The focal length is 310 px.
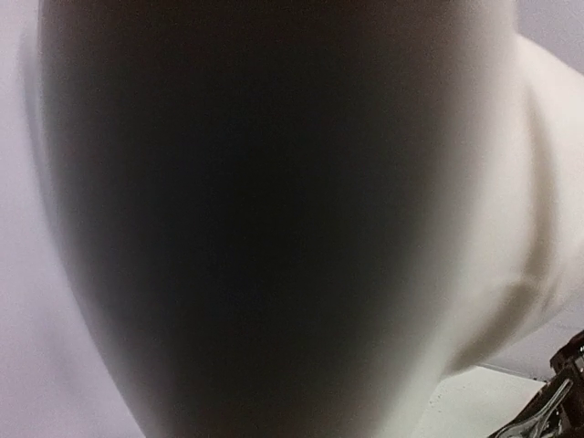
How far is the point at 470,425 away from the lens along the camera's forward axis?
0.447 metres

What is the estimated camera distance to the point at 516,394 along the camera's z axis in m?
0.472

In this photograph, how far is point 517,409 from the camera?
437mm

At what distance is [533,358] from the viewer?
0.531 m

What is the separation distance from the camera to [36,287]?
1.083ft

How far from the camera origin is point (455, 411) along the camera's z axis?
19.29 inches

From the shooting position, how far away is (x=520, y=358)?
0.558 m

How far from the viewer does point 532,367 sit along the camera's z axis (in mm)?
523

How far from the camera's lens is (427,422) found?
0.487 metres
